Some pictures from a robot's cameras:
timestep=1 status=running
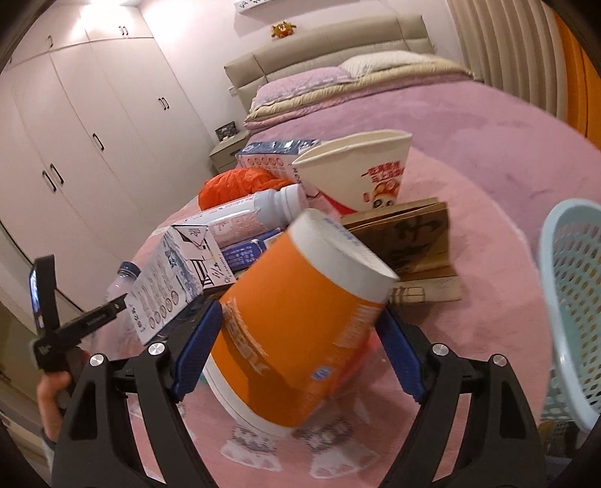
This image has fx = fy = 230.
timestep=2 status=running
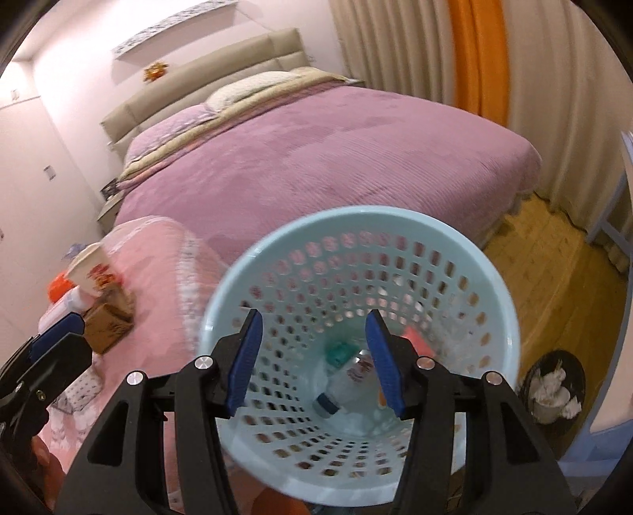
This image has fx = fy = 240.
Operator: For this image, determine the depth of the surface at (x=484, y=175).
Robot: Around 0.553 metres
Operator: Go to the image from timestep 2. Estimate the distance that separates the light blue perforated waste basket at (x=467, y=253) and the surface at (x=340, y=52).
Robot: Around 2.697 metres
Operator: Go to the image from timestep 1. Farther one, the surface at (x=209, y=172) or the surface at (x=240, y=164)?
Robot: The surface at (x=209, y=172)
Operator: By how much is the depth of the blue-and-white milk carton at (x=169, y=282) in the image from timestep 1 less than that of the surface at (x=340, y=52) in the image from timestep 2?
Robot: 1.707 metres
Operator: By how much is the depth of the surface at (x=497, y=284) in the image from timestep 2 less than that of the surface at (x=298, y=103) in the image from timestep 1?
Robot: 1.111 metres
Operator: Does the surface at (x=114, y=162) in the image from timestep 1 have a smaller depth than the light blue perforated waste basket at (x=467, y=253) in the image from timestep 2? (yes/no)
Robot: No
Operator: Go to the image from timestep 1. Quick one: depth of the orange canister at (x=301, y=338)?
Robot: Around 0.088 metres
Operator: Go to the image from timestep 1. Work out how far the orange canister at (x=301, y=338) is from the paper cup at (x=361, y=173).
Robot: Around 0.128 metres
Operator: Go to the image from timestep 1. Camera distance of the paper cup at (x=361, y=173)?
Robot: Around 0.165 metres
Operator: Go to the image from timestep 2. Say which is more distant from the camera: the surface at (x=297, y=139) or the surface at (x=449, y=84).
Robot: The surface at (x=449, y=84)
